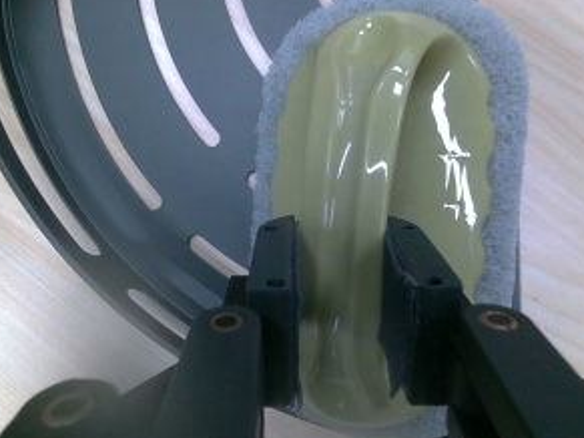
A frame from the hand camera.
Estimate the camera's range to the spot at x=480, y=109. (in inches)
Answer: Seen from the camera, the spot at x=480, y=109 lies at a depth of 5.0 inches.
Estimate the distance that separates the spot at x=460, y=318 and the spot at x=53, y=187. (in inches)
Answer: Taking depth into account, the spot at x=460, y=318 and the spot at x=53, y=187 are 7.5 inches apart.
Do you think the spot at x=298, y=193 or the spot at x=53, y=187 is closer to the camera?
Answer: Of the two, the spot at x=298, y=193 and the spot at x=53, y=187, the one nearest the camera is the spot at x=298, y=193.
